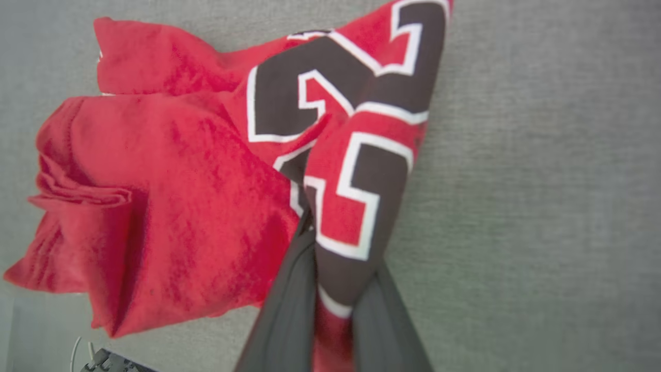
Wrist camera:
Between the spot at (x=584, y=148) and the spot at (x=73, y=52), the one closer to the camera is the spot at (x=584, y=148).
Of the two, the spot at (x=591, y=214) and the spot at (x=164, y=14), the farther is the spot at (x=164, y=14).
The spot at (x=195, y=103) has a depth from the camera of 11.3 cm.
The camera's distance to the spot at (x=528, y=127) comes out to 10.4 cm.
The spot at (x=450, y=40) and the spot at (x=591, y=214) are 9.5 cm apart.
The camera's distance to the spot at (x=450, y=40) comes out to 11.5 cm.
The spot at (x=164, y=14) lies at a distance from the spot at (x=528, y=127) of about 23.3 cm.
